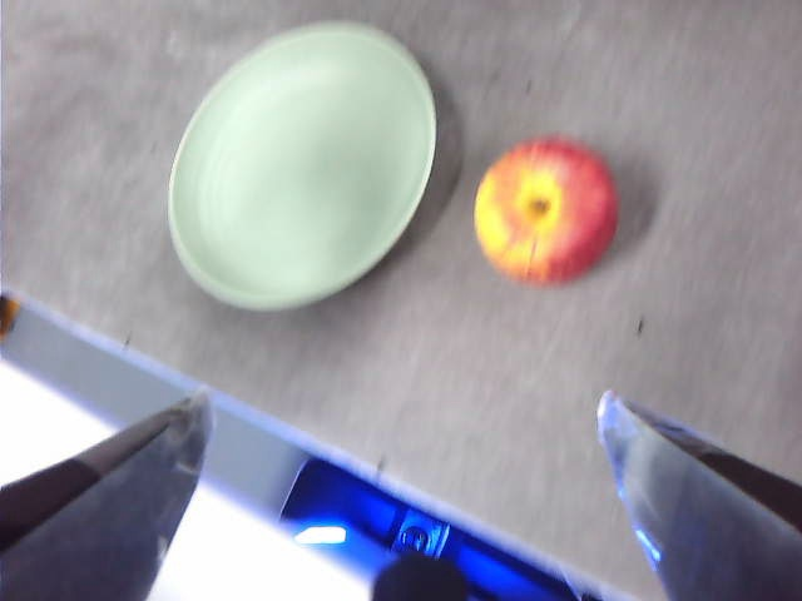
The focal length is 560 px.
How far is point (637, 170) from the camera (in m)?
0.32
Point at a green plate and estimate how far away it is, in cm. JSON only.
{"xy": [302, 168], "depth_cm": 40.6}
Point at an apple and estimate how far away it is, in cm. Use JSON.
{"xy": [546, 203], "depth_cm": 27.3}
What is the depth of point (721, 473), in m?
0.10
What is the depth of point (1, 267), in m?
0.49
